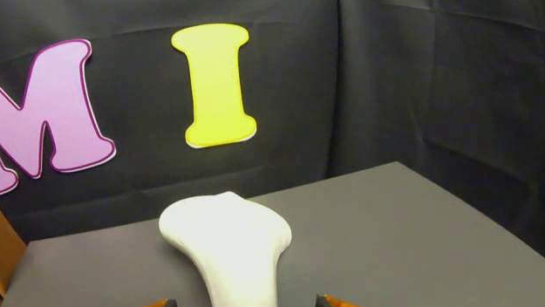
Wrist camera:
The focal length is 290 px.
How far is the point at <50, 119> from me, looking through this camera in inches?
18.3
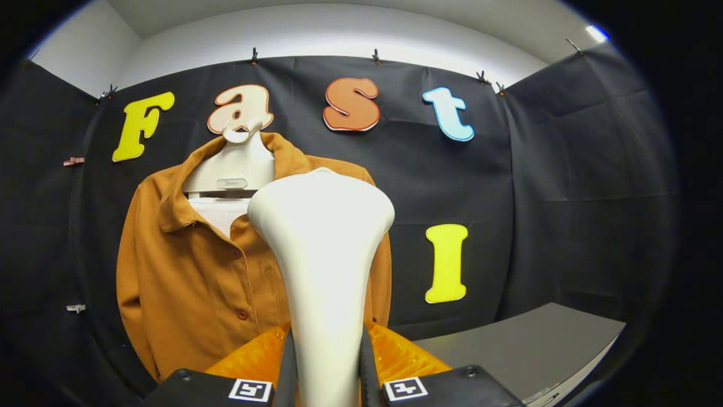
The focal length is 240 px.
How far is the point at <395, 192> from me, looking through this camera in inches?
31.7
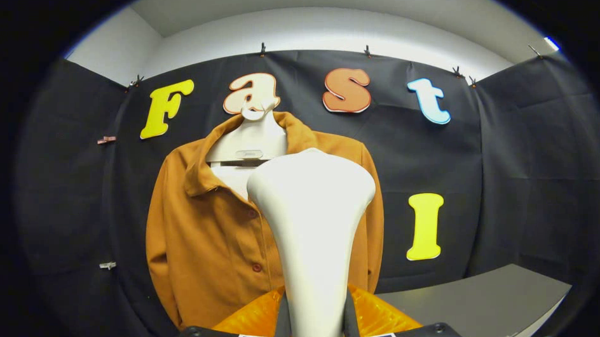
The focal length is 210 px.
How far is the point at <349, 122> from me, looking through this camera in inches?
30.9
